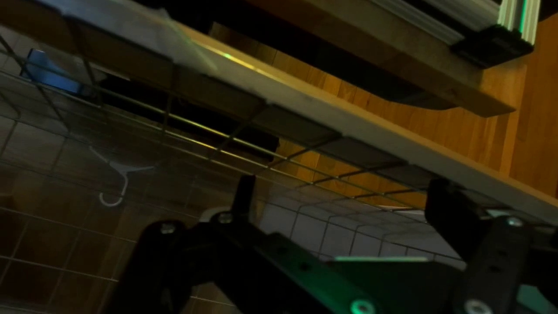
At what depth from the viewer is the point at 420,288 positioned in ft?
0.283

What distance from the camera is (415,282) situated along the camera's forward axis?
8.8 centimetres

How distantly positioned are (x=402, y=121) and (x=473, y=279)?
4.417 feet

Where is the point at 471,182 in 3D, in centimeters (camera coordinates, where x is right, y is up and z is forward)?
(9.9, -1.3, 16.6)

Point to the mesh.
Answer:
(305, 151)

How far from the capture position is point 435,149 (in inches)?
6.15

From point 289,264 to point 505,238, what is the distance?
7.1 centimetres

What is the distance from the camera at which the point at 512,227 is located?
0.111 metres

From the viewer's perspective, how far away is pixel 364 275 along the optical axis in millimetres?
91

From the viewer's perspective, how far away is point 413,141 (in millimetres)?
154

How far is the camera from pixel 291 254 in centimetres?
9.1

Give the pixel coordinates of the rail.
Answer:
(348, 122)

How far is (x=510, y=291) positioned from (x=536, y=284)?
56mm

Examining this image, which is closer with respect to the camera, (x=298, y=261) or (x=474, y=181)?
(x=298, y=261)

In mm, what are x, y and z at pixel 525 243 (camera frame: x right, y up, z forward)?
(77, -27, 101)

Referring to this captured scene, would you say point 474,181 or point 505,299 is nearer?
point 505,299

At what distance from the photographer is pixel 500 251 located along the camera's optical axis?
0.302 feet

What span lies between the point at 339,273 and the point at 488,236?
53 mm

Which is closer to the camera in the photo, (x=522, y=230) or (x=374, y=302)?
(x=374, y=302)
